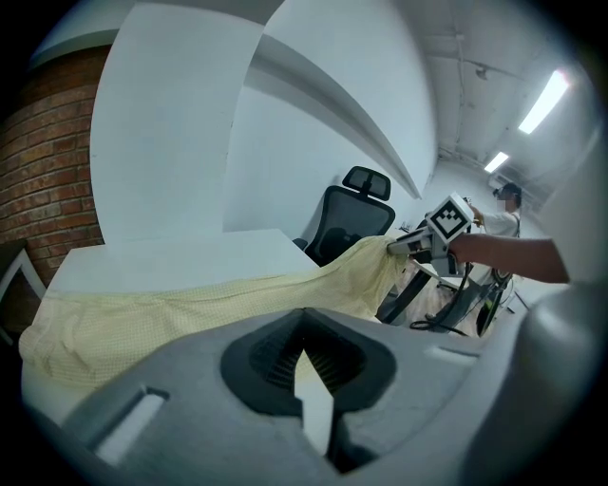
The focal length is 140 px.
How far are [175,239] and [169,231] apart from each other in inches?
1.30

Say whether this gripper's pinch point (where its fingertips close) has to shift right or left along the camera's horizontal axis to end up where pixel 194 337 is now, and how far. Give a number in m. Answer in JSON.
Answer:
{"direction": "left", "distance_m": 0.065}

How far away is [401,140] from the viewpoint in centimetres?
106.4

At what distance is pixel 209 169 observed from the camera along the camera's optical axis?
35.5 cm

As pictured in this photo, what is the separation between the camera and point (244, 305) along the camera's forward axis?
0.846ft

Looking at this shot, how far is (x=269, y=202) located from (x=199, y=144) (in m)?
0.477

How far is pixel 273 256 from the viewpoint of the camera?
1.467 feet

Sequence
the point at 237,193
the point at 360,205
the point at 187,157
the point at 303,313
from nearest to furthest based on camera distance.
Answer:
the point at 303,313 → the point at 187,157 → the point at 237,193 → the point at 360,205

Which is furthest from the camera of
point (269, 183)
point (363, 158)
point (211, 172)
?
point (363, 158)

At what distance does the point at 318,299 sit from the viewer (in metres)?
0.318

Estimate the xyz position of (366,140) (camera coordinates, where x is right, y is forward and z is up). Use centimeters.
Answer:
(51.7, 98.7, 82.7)

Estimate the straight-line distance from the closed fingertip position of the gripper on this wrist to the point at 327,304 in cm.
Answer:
22.7

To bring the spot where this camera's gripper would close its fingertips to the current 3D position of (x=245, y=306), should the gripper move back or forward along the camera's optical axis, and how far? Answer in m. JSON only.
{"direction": "forward", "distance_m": 0.146}

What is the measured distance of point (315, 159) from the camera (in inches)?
31.70

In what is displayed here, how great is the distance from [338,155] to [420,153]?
1877mm

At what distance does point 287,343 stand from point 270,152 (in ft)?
2.414

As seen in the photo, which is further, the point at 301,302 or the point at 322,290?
the point at 322,290

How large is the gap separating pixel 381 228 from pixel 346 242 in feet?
0.898

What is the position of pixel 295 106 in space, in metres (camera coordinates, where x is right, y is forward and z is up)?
(-0.037, 0.549, 0.651)

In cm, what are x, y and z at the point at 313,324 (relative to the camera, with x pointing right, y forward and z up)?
(0.7, 9.3, -6.0)

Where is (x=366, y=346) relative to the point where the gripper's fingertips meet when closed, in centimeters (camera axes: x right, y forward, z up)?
(2.2, -5.4, 0.2)

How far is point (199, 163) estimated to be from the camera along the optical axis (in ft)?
1.075

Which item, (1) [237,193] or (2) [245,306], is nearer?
(2) [245,306]

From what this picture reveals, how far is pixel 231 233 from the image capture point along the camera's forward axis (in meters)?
0.494

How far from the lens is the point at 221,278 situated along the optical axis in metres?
0.310

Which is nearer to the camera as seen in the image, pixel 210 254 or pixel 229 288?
pixel 229 288

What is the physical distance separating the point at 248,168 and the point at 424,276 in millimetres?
1311
